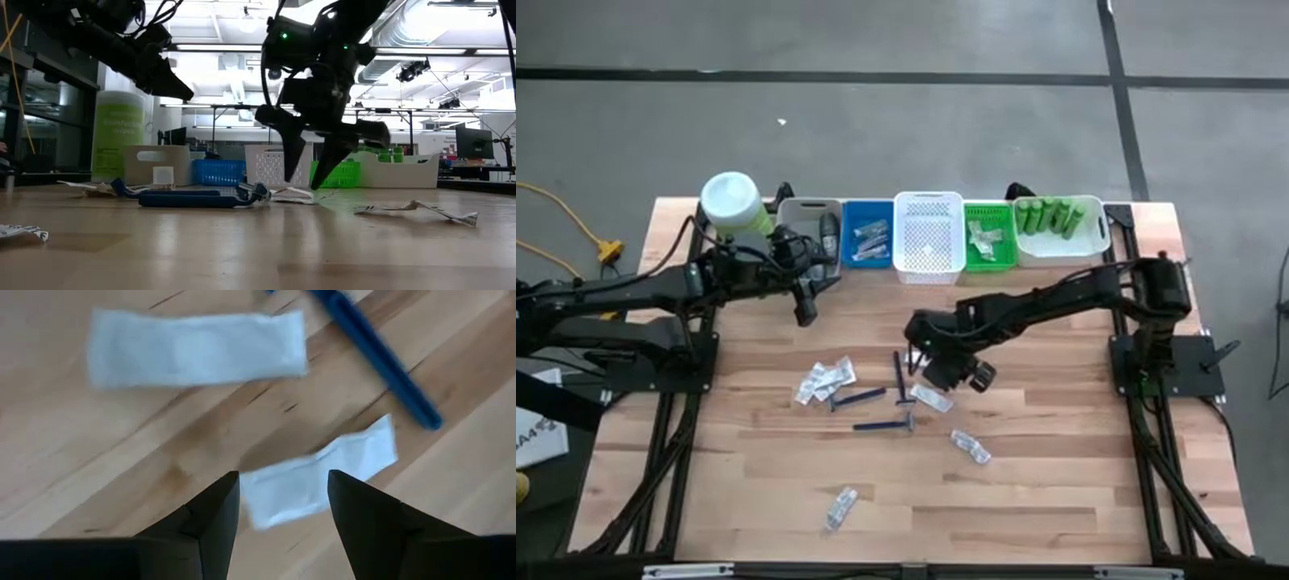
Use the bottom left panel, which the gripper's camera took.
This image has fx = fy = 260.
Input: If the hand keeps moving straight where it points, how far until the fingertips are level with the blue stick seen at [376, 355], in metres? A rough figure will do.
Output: approximately 0.03 metres
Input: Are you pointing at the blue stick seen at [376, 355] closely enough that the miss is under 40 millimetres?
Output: no
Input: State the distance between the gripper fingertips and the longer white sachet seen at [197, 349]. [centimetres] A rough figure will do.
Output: approximately 7 centimetres
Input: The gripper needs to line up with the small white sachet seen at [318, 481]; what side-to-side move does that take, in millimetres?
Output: right: 16 millimetres
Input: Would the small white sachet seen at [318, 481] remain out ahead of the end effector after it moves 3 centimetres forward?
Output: no
